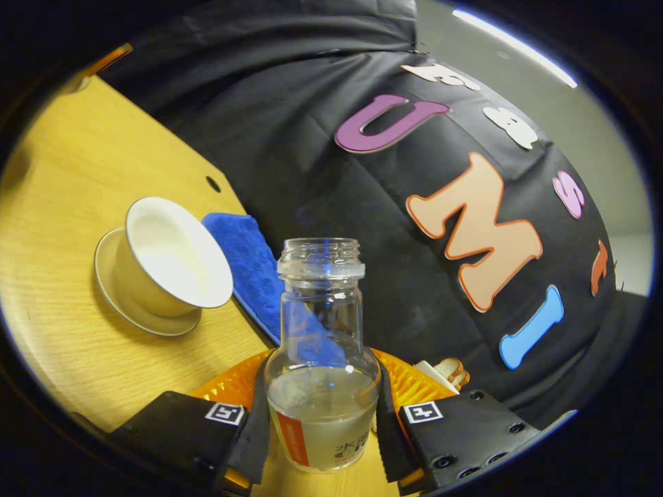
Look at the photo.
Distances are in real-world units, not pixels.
[INFO] dist pixel (x=391, y=276) to pixel (x=473, y=266): 185 millimeters
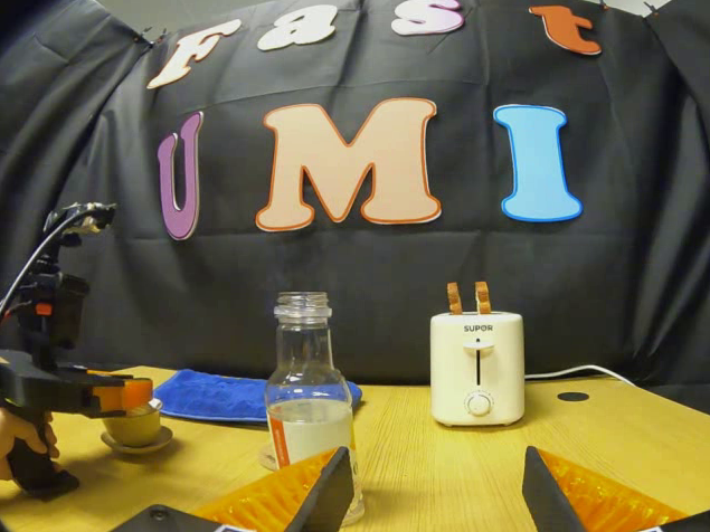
[INFO] dist the bottle at (x=309, y=397) to pixel (x=290, y=168): 551 millimeters
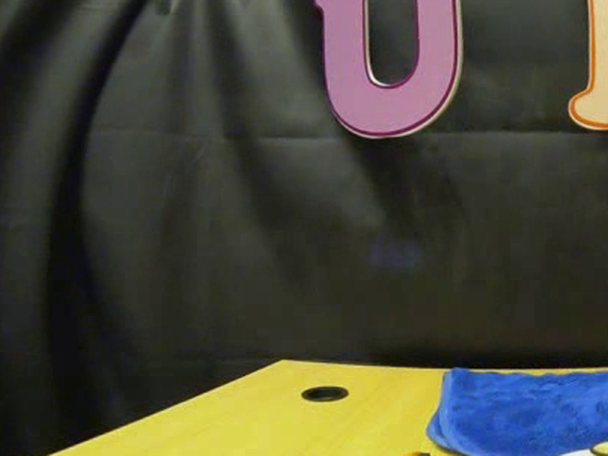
[INFO] dist pixel (x=223, y=45) to pixel (x=182, y=179): 243 millimeters
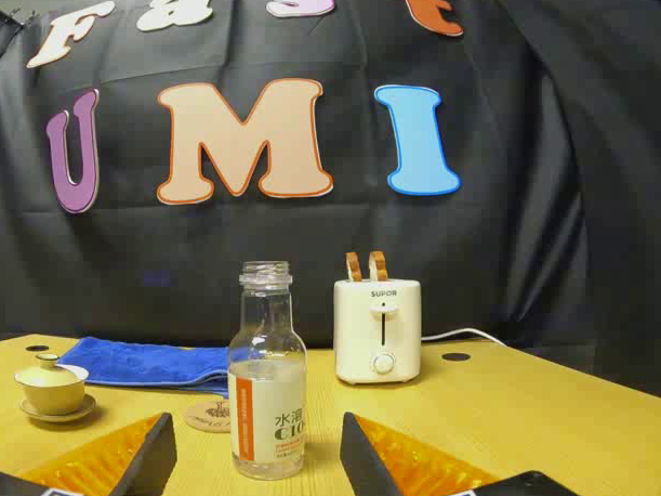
[INFO] dist the teacup at (x=53, y=383) to the white toaster at (x=375, y=329): 370 millimeters
